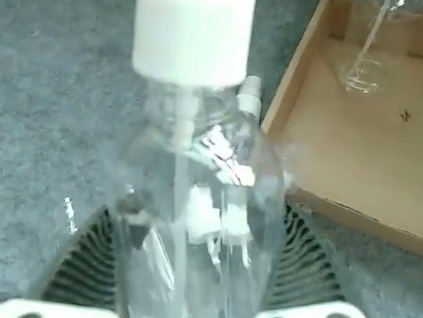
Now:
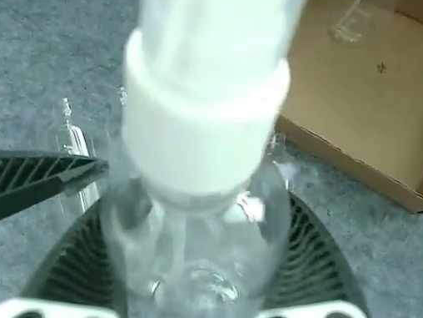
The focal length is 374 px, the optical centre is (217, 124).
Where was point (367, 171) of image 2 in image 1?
[414, 242]
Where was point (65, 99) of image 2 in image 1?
[67, 199]
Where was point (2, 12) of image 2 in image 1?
[5, 114]
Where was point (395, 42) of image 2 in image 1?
[415, 86]
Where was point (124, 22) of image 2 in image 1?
[125, 108]
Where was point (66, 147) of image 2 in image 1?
hidden
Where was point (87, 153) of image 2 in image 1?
hidden
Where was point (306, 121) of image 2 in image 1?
[332, 188]
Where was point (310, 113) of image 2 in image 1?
[334, 178]
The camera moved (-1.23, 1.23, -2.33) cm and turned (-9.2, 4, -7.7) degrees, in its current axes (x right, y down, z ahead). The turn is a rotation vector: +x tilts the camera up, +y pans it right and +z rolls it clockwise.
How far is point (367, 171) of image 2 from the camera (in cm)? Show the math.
Match in image 1: (414, 242)
Lens distortion: small
Without the rotation = (414, 242) rotated by (9.2, -4, 7.7) degrees = (362, 198)
Shift in y = 198 - 171 = 27 px
Pixels from centre = 198 - 124 = 74 px
Depth = (focal length × move down - pixels from centre × move ahead) / shift = (374 × 1.23 - 74 × (-2.33)) / 27 = (460.02 - (-172.42)) / 27 = 632.44 / 27 = 23.4 cm
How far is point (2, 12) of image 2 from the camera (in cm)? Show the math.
Match in image 1: (5, 114)
Lens distortion: small
Without the rotation = (5, 114) rotated by (9.2, -4, 7.7) degrees = (-29, 19)
Shift in x = -29 - 2 = -31 px
Pixels from centre = -29 - 217 = -246 px
Depth = (focal length × move right - pixels from centre × move ahead) / shift = (374 × (-1.23) - (-246) × (-2.33)) / (-31) = (-460.02 - 573.18) / (-31) = -1033.2 / (-31) = 33.3 cm
